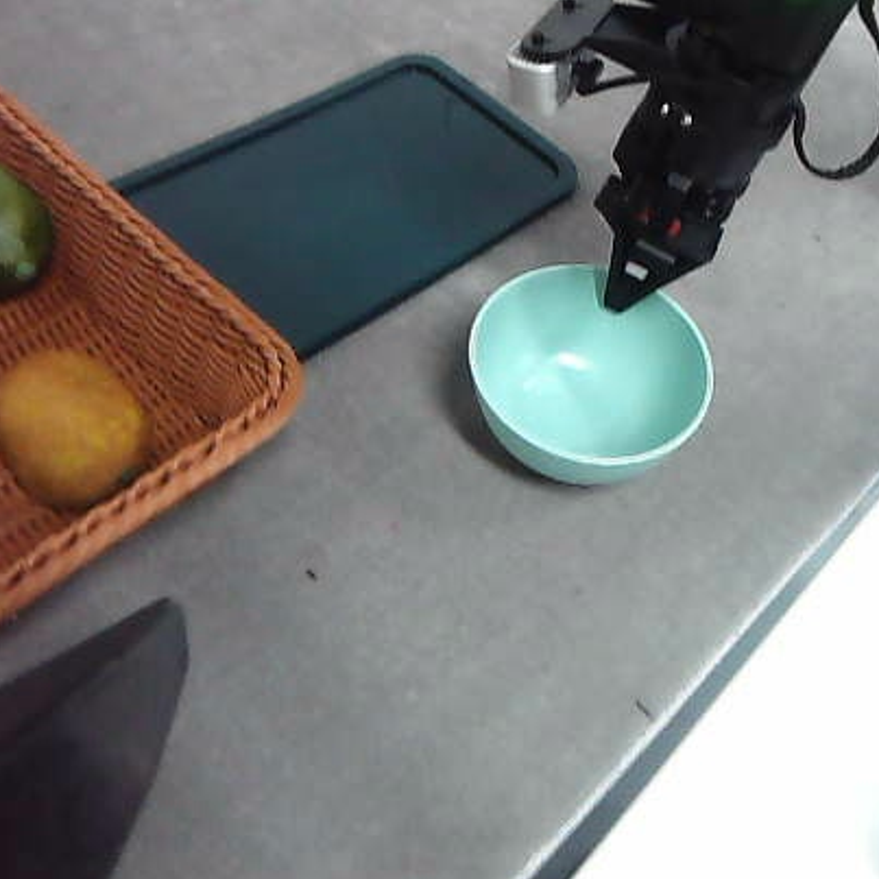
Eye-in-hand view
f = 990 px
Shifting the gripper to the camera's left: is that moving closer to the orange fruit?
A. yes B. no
A
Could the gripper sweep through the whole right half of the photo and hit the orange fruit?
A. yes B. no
B
